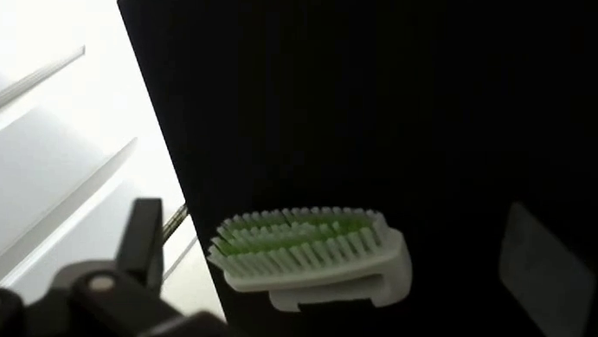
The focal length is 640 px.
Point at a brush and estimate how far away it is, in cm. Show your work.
Pixel: (310, 262)
Opposite edges: (214, 265), (408, 252)
Apparent size = √((408 - 214)² + (265 - 252)²) = 194 px
Real size ≈ 10.3 cm
Depth = focal length · real size / apparent size = 640 · 10.3 / 194 = 34.0 cm
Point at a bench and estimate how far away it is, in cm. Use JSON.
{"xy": [435, 88], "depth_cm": 27.8}
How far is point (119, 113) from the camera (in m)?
1.030
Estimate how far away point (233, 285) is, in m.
0.354
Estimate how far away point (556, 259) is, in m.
0.136
